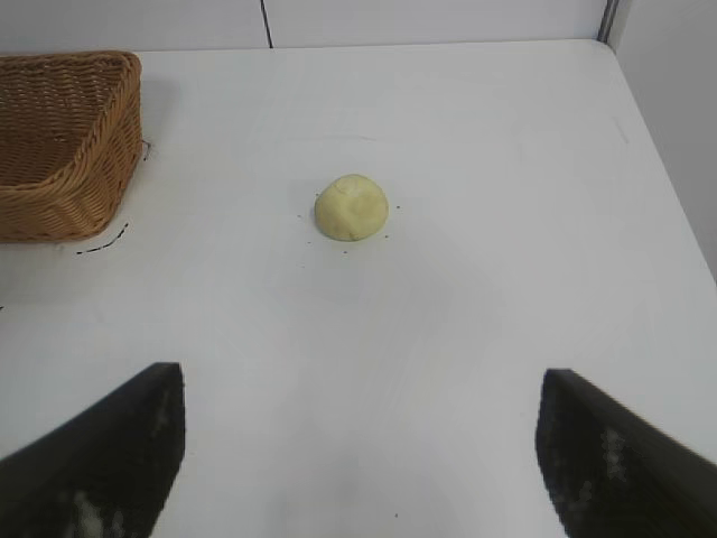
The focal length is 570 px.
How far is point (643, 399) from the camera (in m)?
0.377
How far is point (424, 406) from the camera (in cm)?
37.8
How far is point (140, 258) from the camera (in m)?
0.481
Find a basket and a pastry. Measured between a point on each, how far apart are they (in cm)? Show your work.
Basket: at (62, 145), depth ~ 57.7 cm
Pastry: at (350, 209), depth ~ 46.8 cm
Gap across the image ~ 29.7 cm
Depth gap = 57.7 - 46.8 = 10.9 cm
Distance = sqrt(gap across the image**2 + depth gap**2) = sqrt(29.7**2 + 10.9**2) = 31.6 cm
